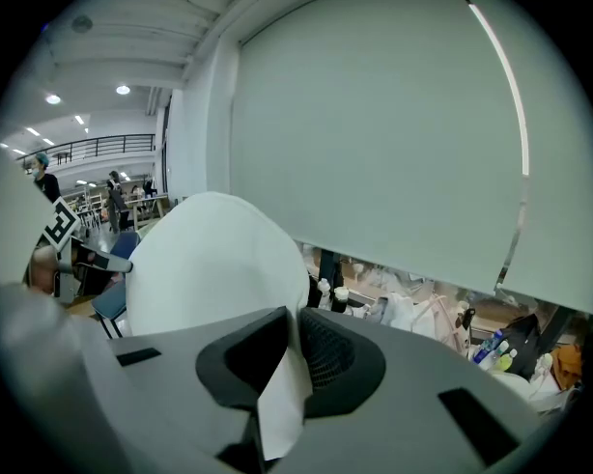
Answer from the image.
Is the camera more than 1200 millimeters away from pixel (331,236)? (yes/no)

No.

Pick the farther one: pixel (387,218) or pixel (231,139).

Pixel (231,139).

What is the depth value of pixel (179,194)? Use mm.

1625 millimeters.

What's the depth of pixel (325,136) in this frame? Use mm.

588 millimeters.

